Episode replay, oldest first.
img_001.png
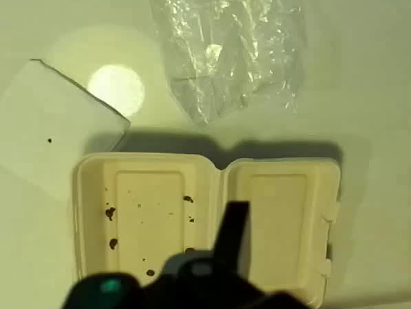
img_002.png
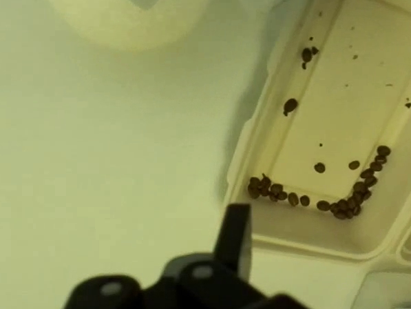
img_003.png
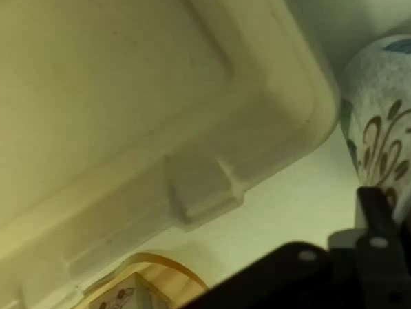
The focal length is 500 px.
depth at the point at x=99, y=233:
23.9 cm
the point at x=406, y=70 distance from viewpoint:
18.5 cm
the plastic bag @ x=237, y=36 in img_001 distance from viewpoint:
57.1 cm
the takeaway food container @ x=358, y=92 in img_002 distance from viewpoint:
37.9 cm
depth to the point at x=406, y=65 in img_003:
18.8 cm
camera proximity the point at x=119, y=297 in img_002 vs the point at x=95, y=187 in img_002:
the point at x=119, y=297 in img_002
